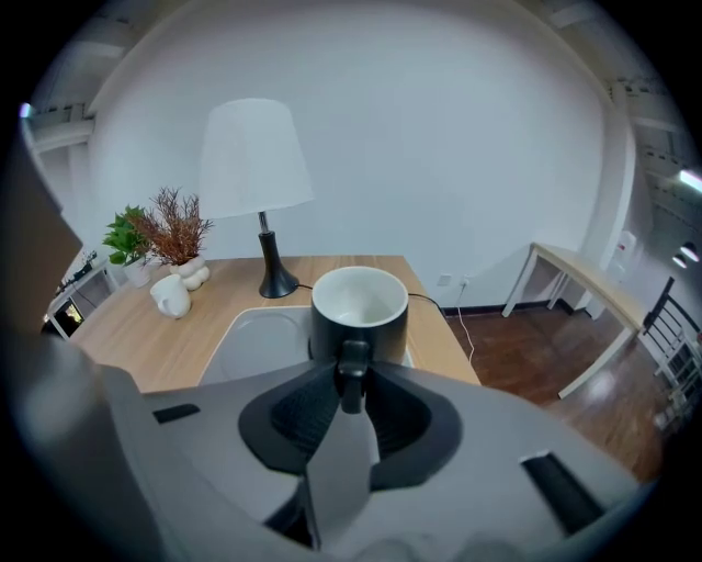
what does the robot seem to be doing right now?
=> it seems to be picking up or placing a cup at the table.
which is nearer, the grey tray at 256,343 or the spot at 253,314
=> the grey tray at 256,343
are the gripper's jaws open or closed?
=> they look closed around the cup's handle.
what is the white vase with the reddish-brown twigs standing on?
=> it's standing on the wooden table.
